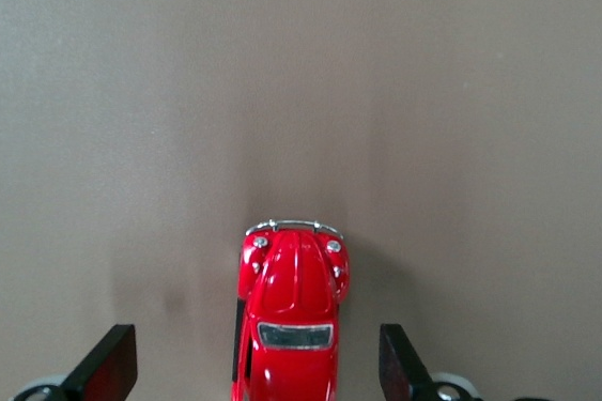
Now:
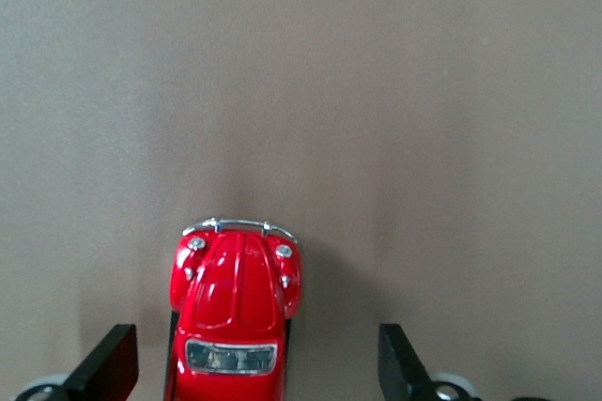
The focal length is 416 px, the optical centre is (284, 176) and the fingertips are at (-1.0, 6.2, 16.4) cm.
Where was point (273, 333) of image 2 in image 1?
[329, 315]
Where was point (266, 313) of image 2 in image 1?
[322, 299]
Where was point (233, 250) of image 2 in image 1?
[292, 247]
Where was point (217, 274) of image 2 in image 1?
[280, 267]
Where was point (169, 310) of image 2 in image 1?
[236, 298]
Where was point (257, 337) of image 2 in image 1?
[316, 318]
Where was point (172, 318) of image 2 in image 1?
[238, 304]
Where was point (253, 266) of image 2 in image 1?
[309, 259]
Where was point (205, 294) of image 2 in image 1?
[270, 284]
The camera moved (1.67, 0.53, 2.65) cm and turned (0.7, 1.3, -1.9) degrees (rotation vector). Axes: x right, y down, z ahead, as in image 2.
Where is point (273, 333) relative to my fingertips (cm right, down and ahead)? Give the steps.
In image 1: (329, 315)
Lens distortion: small
With the camera's turn undone = (329, 315) rotated by (-0.7, -1.3, 1.9) degrees = (315, 322)
Disparity in x = 315 − 273 = 42 px
Pixels from centre = 315 − 284 = 31 px
Depth = (focal length × move right − pixels from centre × move ahead) ÷ disparity = (416 × 1.67 − 31 × 2.65) ÷ 42 = (694.72 − 82.15) ÷ 42 = 612.57 ÷ 42 = 14.6 cm
Right of the camera = (x − centre x) × depth ÷ focal length = (273 − 284) × 14.6 ÷ 416 = -0.4 cm
Down from the camera = (y − centre y) × depth ÷ focal length = (333 − 176) × 14.6 ÷ 416 = 5.5 cm
Offset = (right, down, depth) − fingertips = (-0.4, 5.5, 14.6) − (-1.0, 6.2, 16.4) = (0.6, -0.7, -1.8) cm
Between the fingers? yes
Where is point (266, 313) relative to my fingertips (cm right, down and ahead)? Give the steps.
In image 1: (322, 299)
Lens distortion: small
With the camera's turn undone = (322, 299) rotated by (-0.7, -1.3, 1.9) degrees = (308, 305)
Disparity in x = 308 − 266 = 42 px
Pixels from centre = 308 − 284 = 24 px
Depth = (focal length × move right − pixels from centre × move ahead) ÷ disparity = (416 × 1.67 − 24 × 2.65) ÷ 42 = (694.72 − 63.6) ÷ 42 = 631.12 ÷ 42 = 15.0 cm
Right of the camera = (x − centre x) × depth ÷ focal length = (266 − 284) × 15.0 ÷ 416 = -0.6 cm
Down from the camera = (y − centre y) × depth ÷ focal length = (313 − 176) × 15.0 ÷ 416 = 4.9 cm
Offset = (right, down, depth) − fingertips = (-0.6, 4.9, 15.0) − (-1.0, 6.2, 16.4) = (0.4, -1.3, -1.4) cm
Between the fingers? maybe
